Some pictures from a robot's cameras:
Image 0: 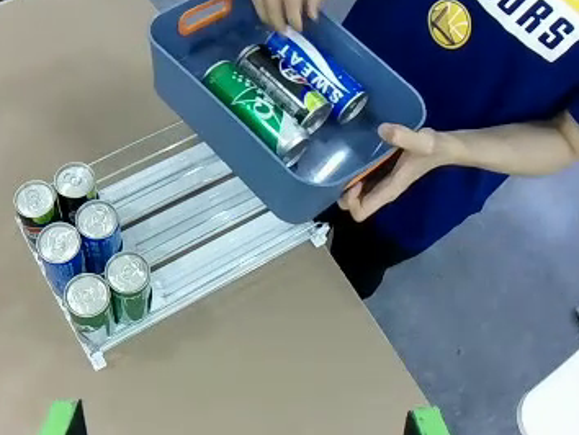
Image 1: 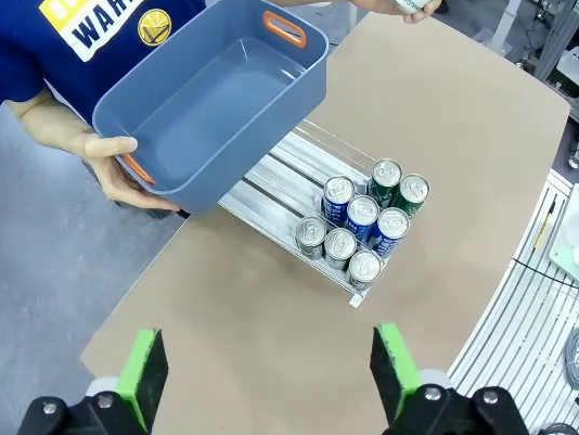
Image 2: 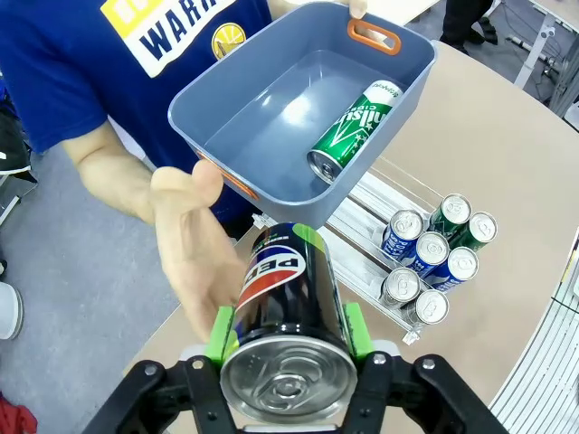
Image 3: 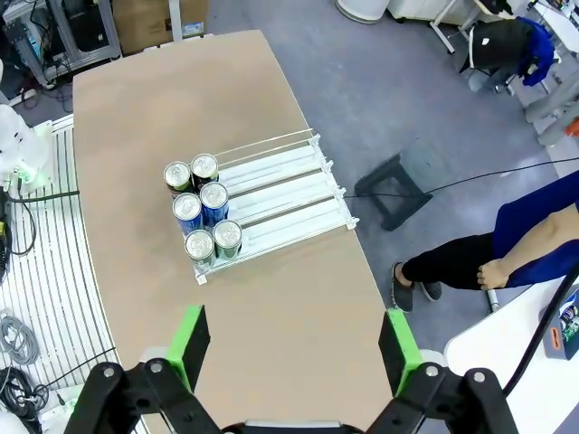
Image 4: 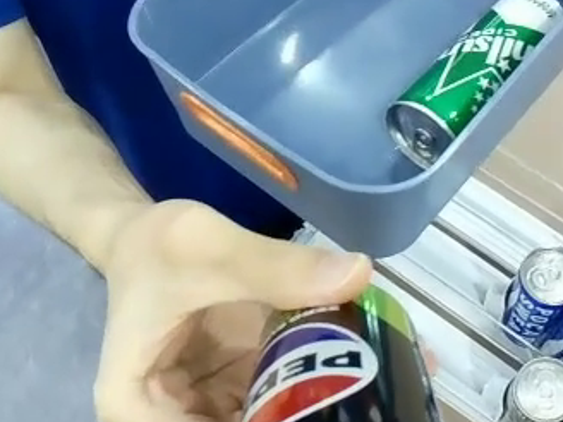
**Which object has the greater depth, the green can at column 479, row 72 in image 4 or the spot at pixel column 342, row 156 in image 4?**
Of the green can at column 479, row 72 in image 4 and the spot at pixel column 342, row 156 in image 4, the more distant from the viewpoint is the spot at pixel column 342, row 156 in image 4.

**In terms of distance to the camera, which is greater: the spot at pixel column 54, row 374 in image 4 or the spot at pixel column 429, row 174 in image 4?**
Seen from the camera, of the spot at pixel column 54, row 374 in image 4 and the spot at pixel column 429, row 174 in image 4 the further one is the spot at pixel column 54, row 374 in image 4.

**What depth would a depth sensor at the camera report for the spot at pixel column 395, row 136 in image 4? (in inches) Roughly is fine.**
The z-distance from the camera to the spot at pixel column 395, row 136 in image 4 is 14 inches.

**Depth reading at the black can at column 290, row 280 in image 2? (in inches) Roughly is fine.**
The black can at column 290, row 280 in image 2 appears at a camera distance of 5 inches.

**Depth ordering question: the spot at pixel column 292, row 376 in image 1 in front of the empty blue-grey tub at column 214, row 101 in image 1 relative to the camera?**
No.

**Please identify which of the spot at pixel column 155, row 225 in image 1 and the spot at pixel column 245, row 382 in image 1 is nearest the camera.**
Between the spot at pixel column 155, row 225 in image 1 and the spot at pixel column 245, row 382 in image 1, the one that comes first in depth is the spot at pixel column 245, row 382 in image 1.

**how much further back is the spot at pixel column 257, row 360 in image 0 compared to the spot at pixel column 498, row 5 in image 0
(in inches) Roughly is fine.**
Measured from the camera, the spot at pixel column 257, row 360 in image 0 sits behind the spot at pixel column 498, row 5 in image 0 by 6 inches.

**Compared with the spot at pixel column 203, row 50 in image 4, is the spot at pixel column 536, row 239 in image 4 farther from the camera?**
Yes.

